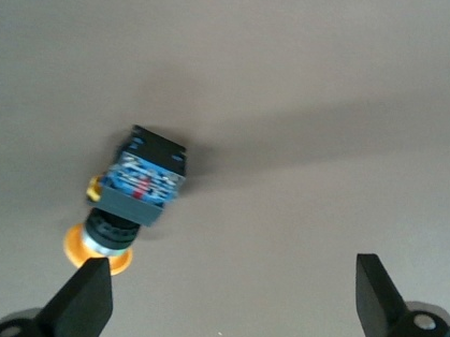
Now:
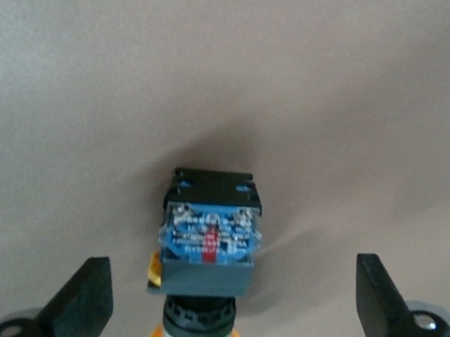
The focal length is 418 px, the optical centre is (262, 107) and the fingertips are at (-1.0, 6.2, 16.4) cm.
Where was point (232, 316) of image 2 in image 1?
[134, 236]
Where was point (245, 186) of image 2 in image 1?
[178, 156]
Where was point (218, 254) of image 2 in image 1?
[144, 195]
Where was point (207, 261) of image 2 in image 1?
[134, 197]
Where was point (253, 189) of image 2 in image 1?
[183, 161]
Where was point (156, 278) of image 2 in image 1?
[94, 195]
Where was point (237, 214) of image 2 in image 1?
[167, 175]
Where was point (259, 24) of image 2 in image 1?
[233, 55]
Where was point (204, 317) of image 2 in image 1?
[117, 231]
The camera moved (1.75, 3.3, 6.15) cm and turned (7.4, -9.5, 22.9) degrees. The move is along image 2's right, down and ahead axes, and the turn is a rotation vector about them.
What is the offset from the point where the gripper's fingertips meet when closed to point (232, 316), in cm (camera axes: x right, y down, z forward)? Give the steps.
Same point in image 1: (134, 236)
Lens distortion: small
Corrected for the turn = (134, 236) rotated by (-7.4, 9.5, -22.9) degrees = (272, 320)
Shift in x = 272 − 232 = 40 px
Pixels from centre = 272 − 262 = 10 px
Depth = (focal length × move right − pixels from centre × move ahead) / shift = (418 × 1.75 − 10 × 6.15) / 40 = (731.5 − 61.5) / 40 = 670 / 40 = 16.8 cm
Right of the camera = (x − centre x) × depth / focal length = (232 − 262) × 16.8 / 418 = -1.2 cm
Down from the camera = (y − centre y) × depth / focal length = (316 − 107) × 16.8 / 418 = 8.4 cm
Offset = (right, down, depth) − fingertips = (-1.2, 8.4, 16.8) − (-1.0, 6.2, 16.4) = (-0.2, 2.2, 0.4) cm
Between the fingers? no
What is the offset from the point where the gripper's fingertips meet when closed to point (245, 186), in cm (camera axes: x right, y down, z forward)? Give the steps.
Same point in image 1: (178, 156)
Lens distortion: small
Corrected for the turn = (178, 156) rotated by (-7.4, 9.5, -22.9) degrees = (282, 225)
Shift in y = 225 − 186 = 39 px
Pixels from centre = 225 − 107 = 118 px
Depth = (focal length × move down − pixels from centre × move ahead) / shift = (418 × 3.3 − 118 × 6.15) / 39 = (1379.4 − 725.7) / 39 = 653.7 / 39 = 16.8 cm
Right of the camera = (x − centre x) × depth / focal length = (245 − 262) × 16.8 / 418 = -0.7 cm
Down from the camera = (y − centre y) × depth / focal length = (186 − 107) × 16.8 / 418 = 3.2 cm
Offset = (right, down, depth) − fingertips = (-0.7, 3.2, 16.8) − (-1.0, 6.2, 16.4) = (0.3, -3.0, 0.4) cm
Between the fingers? no
